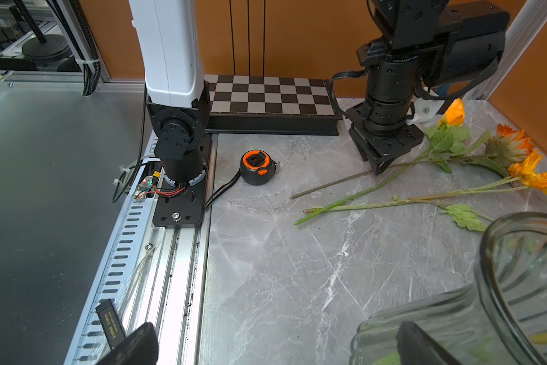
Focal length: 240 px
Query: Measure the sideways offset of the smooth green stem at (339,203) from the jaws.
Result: right 10.8 centimeters
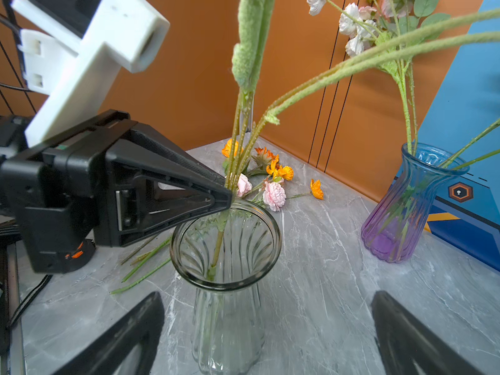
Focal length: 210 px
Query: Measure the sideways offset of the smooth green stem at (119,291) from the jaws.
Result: left 24.5 centimeters
